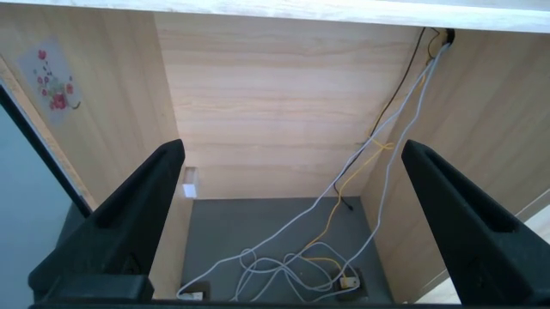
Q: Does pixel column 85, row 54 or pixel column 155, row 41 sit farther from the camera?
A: Pixel column 155, row 41 sits farther back.
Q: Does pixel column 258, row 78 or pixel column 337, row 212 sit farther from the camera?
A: Pixel column 337, row 212 sits farther back.
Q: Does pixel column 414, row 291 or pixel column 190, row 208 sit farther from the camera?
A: Pixel column 190, row 208 sits farther back.
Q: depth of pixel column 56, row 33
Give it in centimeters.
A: It's 31.4 centimetres away.
